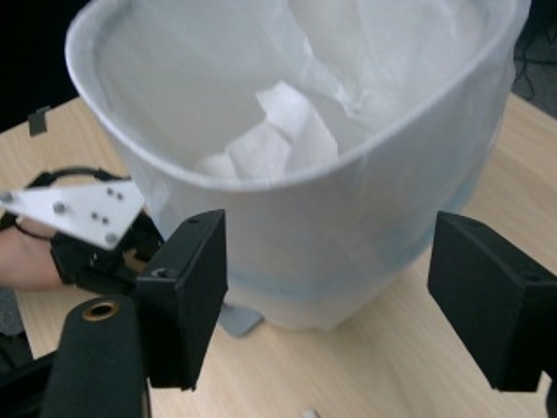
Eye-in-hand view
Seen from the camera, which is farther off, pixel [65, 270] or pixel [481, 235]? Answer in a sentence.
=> Pixel [65, 270] is further.
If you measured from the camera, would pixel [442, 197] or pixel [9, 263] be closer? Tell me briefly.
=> Going with pixel [442, 197].
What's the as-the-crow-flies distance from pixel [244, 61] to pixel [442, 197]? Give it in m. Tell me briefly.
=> Roughly 0.166 m.
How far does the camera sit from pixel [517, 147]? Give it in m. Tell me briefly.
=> About 0.418 m.
